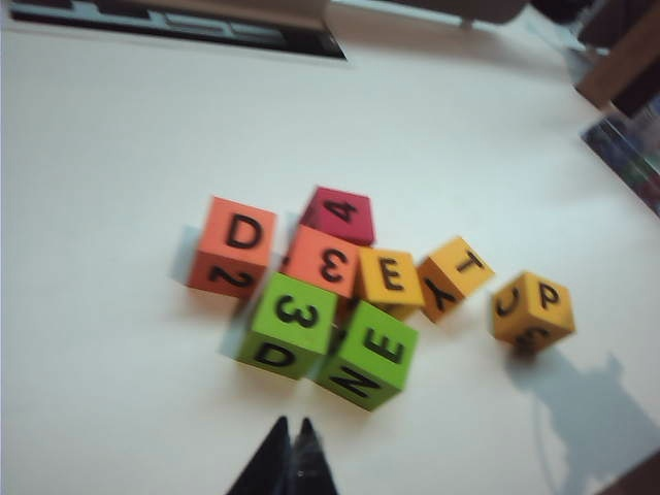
- Which sits further from the lens, the surface at <581, 169> or the surface at <458, 169>? Answer in a sentence.
- Between the surface at <581, 169> and the surface at <458, 169>, the one that lies farther from the camera is the surface at <581, 169>.
- What is the distance between the camera and the surface at <458, 31>, in cm? Answer in a sentence.
- The range from the camera to the surface at <458, 31> is 83.8cm.
- What's the distance to the surface at <633, 271> from the camera position, in cm? Tell me briefly.
- The depth at the surface at <633, 271> is 60.9cm.
- Report the point-to-point distance between the surface at <294, 387> and the surface at <458, 31>. (in cm) Tell me briefly.
- Straight-line distance, the surface at <294, 387> to the surface at <458, 31>: 73.9cm.
- How far is the surface at <294, 387> from where the picture was taken, in cm? Tell me briefly.
- The depth of the surface at <294, 387> is 33.9cm.
- Is the distance from the camera to the surface at <458, 440> smaller than the distance from the camera to the surface at <278, 298>?
- No.
- Now find how far the surface at <278, 298> is from the surface at <633, 271>. (in cm) Answer in a sentence.
- Between the surface at <633, 271> and the surface at <278, 298>, the distance is 51.4cm.
